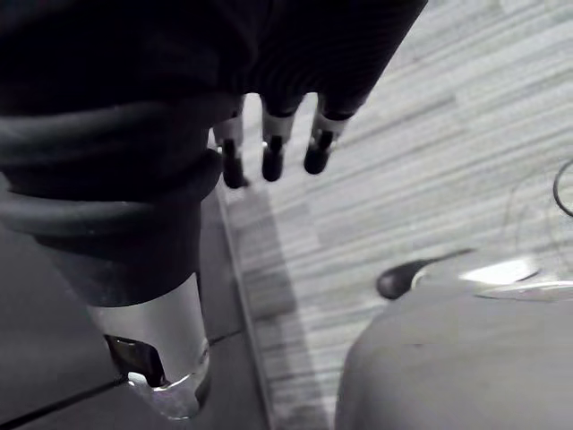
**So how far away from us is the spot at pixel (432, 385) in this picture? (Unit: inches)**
4.8

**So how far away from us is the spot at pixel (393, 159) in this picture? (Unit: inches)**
22.3

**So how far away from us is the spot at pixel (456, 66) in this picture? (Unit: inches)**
21.4

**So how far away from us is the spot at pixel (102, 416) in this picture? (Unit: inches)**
7.7

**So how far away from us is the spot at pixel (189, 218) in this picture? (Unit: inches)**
2.7

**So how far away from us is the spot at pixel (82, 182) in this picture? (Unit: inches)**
2.1

